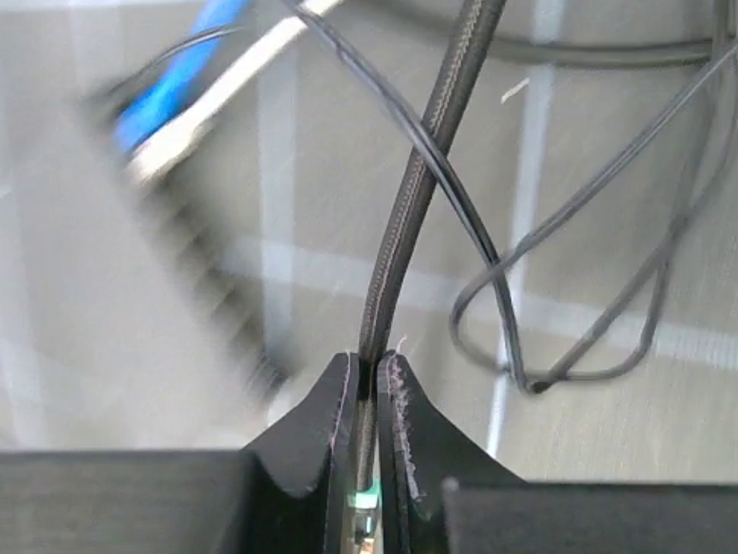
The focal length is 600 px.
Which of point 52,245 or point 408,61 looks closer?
point 408,61

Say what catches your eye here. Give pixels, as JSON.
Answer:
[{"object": "black cable", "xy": [426, 143]}]

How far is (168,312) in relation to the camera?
25.8 centimetres

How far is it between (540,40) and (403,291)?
0.10 meters

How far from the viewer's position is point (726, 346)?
0.592 ft

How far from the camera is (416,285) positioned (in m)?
0.23

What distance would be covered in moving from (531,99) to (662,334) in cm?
8.6

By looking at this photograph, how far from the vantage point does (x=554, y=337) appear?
0.675ft

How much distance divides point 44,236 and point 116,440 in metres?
0.12

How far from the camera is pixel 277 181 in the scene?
0.808ft

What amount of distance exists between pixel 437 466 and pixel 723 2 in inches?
6.09

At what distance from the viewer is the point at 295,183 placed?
0.795ft

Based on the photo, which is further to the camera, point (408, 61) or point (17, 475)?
point (408, 61)

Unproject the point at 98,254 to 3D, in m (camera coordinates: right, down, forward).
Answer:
(-0.122, -0.010, 0.271)

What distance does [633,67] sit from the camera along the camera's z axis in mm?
176

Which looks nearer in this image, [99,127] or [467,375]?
[467,375]

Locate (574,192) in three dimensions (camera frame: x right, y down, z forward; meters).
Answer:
(0.066, -0.027, 0.192)

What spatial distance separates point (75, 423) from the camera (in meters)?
0.36
